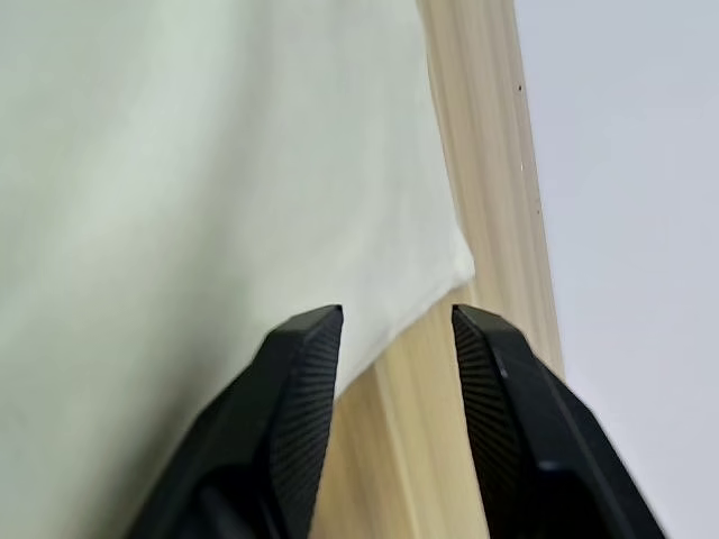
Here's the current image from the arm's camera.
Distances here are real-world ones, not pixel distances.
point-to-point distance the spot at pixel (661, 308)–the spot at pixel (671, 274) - 0.043 m
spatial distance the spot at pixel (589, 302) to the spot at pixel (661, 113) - 0.228 m
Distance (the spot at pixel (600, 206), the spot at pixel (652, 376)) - 0.230 m
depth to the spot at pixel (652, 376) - 0.437 m
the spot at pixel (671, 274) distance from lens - 0.399 m
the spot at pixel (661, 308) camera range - 0.413 m
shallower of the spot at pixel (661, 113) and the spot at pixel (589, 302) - the spot at pixel (661, 113)
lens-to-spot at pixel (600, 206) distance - 0.418 m
